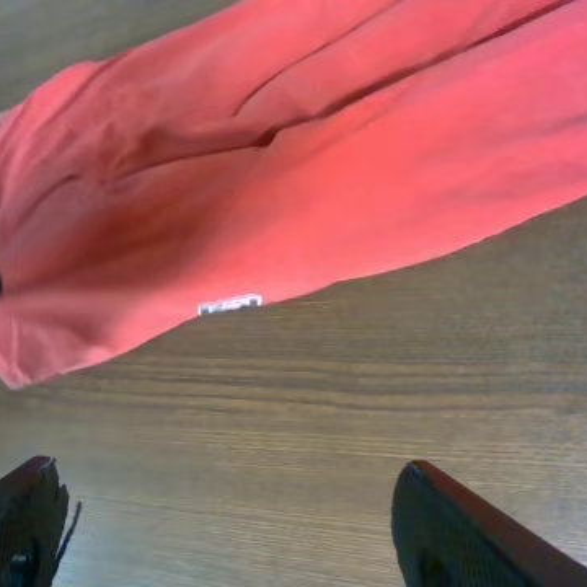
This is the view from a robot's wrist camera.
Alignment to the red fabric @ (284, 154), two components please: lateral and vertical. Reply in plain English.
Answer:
Adjust 3.8 centimeters right and 0.6 centimeters up.
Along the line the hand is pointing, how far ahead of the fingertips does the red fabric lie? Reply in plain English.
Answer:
Estimated 30.2 centimeters.
